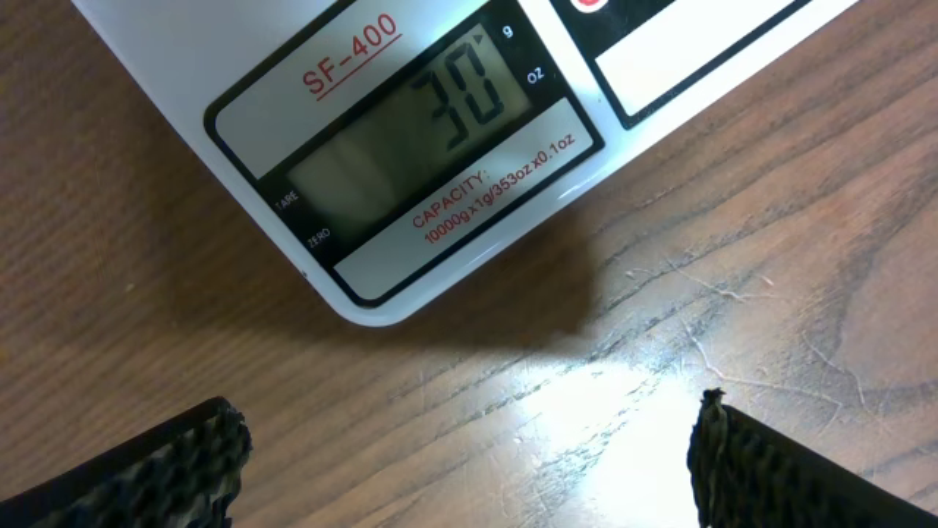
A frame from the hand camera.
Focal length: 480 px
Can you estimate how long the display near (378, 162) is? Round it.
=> 5 centimetres.
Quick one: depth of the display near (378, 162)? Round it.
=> 10 centimetres.
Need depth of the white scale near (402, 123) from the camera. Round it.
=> 10 centimetres.
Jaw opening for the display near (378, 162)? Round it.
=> 2 centimetres.
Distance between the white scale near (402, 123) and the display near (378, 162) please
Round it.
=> 1 centimetre.
